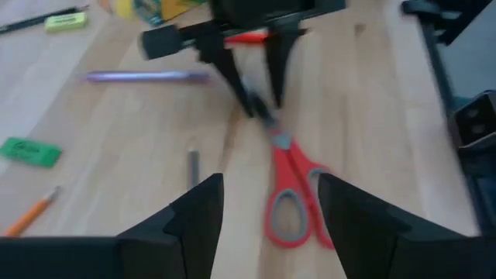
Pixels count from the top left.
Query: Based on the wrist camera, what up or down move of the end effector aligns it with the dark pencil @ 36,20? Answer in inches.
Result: up 3.7
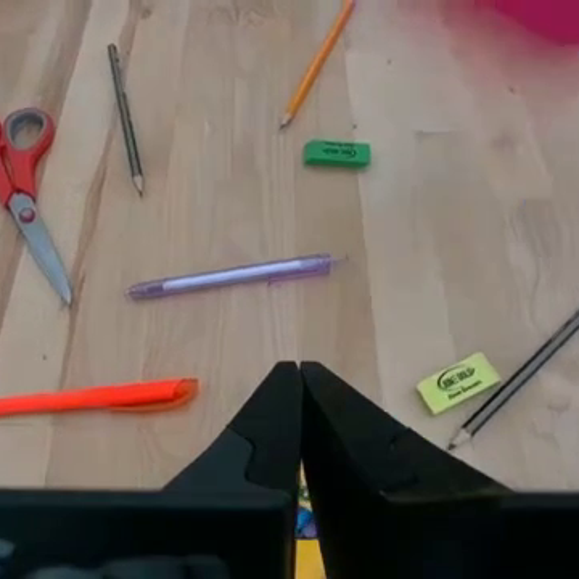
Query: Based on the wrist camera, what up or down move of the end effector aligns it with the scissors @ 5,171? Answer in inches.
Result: up 0.2
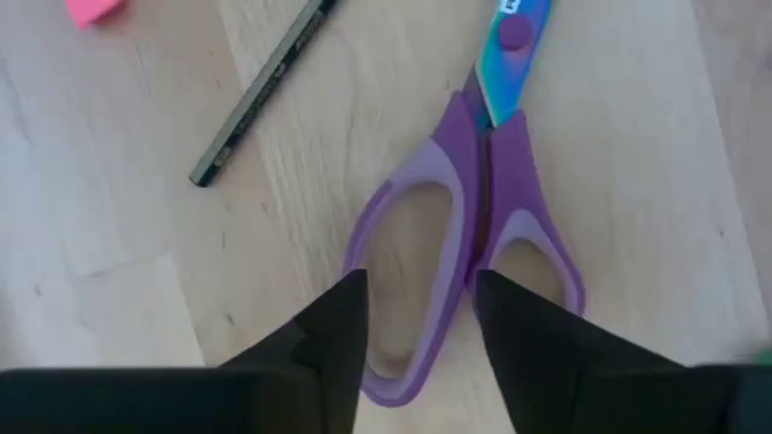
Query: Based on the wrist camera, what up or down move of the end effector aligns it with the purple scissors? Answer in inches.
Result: up 1.4
